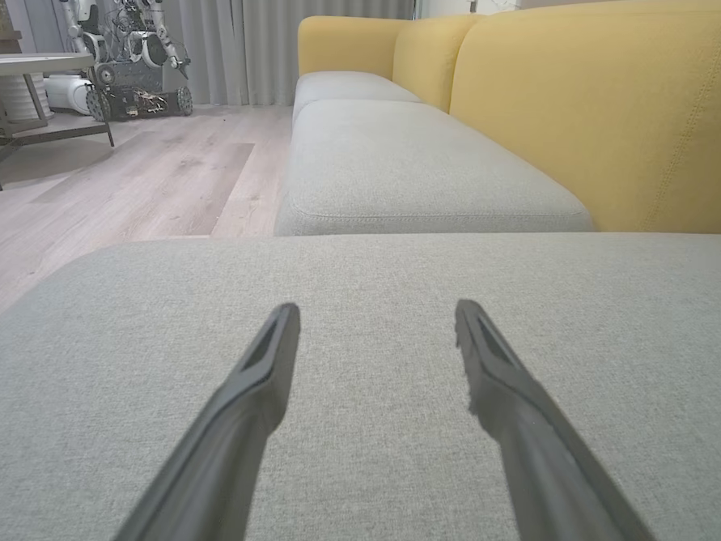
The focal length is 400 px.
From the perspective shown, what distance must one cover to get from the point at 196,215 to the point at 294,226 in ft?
3.045

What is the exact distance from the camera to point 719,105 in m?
0.541

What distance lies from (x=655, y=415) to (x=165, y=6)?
3949 mm

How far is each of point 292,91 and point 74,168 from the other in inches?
82.60

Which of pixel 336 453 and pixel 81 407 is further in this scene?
pixel 81 407

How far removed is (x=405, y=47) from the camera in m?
2.245

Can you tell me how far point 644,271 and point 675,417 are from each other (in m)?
0.203

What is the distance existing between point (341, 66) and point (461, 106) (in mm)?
1536

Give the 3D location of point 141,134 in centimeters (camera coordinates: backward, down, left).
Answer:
(-245.2, -83.4, 133.7)

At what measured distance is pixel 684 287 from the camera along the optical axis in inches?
14.37

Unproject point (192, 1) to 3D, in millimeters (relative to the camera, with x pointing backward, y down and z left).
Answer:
(-3093, -2091, 1298)

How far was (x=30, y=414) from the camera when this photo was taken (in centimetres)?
24.7

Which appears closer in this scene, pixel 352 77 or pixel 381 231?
pixel 381 231

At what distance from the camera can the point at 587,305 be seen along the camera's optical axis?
33.6 cm

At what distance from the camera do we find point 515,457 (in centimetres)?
7.1

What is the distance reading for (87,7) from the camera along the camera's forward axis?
2.794 meters

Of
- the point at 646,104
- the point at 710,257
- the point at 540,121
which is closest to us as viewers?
the point at 710,257

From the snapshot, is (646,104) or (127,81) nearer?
(646,104)

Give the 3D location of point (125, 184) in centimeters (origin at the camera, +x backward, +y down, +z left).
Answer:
(-168.2, -36.2, 98.5)

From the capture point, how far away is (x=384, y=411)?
24.3cm

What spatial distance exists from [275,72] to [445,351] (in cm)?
366.6

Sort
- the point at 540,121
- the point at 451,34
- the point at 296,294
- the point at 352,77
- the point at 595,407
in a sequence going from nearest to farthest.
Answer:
the point at 595,407, the point at 296,294, the point at 540,121, the point at 451,34, the point at 352,77

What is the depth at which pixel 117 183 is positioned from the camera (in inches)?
66.13
